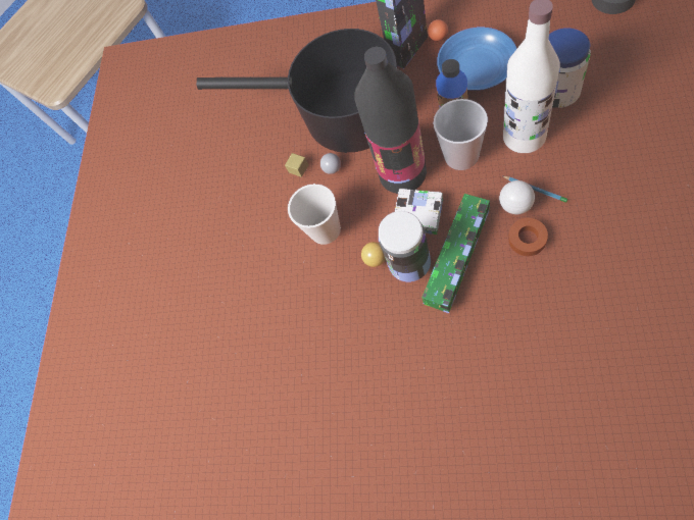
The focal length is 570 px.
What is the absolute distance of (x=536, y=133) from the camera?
956 millimetres

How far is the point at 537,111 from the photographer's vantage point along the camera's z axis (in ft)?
2.954

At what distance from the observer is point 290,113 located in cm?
115.2

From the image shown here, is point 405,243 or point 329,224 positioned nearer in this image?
point 405,243

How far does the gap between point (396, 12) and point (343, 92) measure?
193 mm

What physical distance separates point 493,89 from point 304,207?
42.9 centimetres

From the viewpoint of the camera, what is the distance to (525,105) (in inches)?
35.00

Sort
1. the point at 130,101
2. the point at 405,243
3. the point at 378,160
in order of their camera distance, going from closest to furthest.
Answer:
the point at 405,243, the point at 378,160, the point at 130,101

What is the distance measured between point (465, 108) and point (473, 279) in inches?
11.51

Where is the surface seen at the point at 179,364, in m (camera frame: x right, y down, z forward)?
(-0.289, 0.180, 0.997)

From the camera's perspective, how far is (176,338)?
101.7 cm

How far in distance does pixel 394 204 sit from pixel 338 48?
1.089ft

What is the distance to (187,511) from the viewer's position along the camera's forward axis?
2.955 feet

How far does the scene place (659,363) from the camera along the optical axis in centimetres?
83.6

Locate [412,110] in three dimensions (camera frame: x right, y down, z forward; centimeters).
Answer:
(9.8, -22.3, 84.5)

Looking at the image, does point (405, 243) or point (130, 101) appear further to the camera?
point (130, 101)

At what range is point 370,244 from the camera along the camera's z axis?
96.3 centimetres

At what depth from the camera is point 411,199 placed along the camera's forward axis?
99.2 centimetres

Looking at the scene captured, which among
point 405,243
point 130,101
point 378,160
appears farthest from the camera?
point 130,101

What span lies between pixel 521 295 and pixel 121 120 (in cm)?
90.5

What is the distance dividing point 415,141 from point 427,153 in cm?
14.7

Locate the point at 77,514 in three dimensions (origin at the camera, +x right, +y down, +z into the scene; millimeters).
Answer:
(-433, 409, 936)
